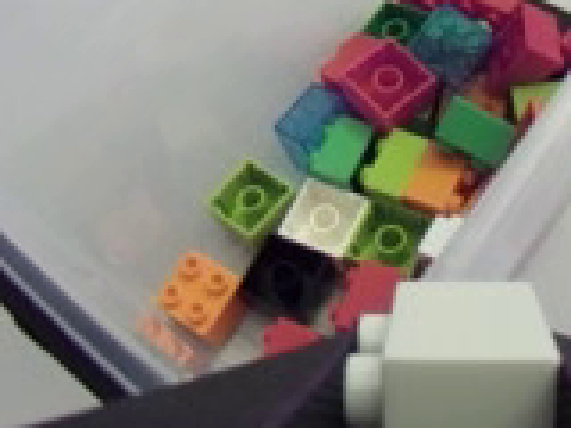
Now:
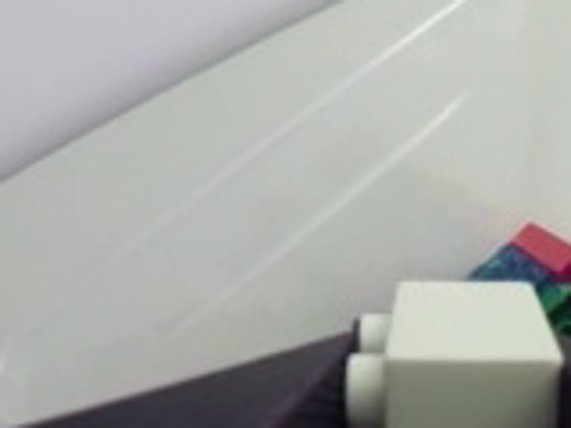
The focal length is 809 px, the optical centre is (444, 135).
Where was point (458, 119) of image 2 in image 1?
out of view
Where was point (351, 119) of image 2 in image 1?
out of view
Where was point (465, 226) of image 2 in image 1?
out of view
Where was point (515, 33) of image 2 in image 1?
out of view
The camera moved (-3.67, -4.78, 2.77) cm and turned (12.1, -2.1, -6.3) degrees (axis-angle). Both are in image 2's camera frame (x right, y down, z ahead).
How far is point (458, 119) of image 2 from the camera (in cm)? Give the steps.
Match in image 1: out of view, so can't triangulate
Depth by eye ~ 32.7 cm
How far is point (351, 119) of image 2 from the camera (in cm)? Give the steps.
Match in image 1: out of view, so can't triangulate
Depth by eye ~ 27.8 cm
